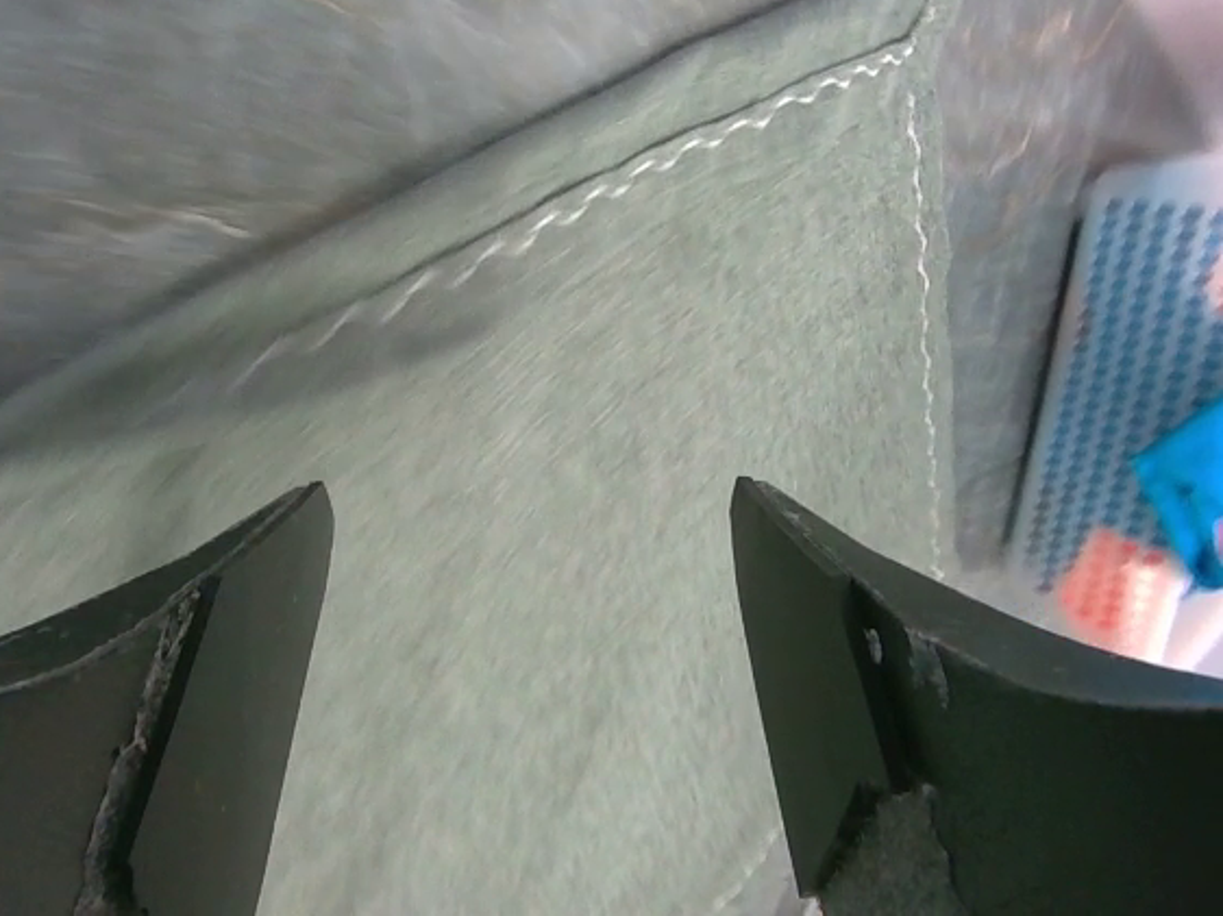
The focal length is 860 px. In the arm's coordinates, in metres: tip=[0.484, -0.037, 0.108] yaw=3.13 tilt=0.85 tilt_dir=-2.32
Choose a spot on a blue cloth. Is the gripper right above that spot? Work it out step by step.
Blue cloth: at (1182, 468)
Going straight down, the gripper lands at: (309, 387)
Gap right in the picture ≈ 0.414 m
Gap up in the picture ≈ -0.097 m
Picture right, in the arm's axes = (cos(yaw), sin(yaw)) = (cos(3.13), sin(3.13)) = (-1.000, 0.012)
Picture up, in the arm's axes = (-sin(yaw), cos(yaw)) = (-0.012, -1.000)
Move = gap right · picture right + gap up · picture up = 0.414 · (-1.000, 0.012) + (-0.097) · (-0.012, -1.000) = (-0.413, 0.102) m
New position = tip + move = (0.484, -0.037) + (-0.413, 0.102) = (0.071, 0.065) m
Length of the move = √((-0.413)² + 0.102²) = 0.425 m
Lined up (within 0.02 m)? 0.425 ≥ 0.02, so no
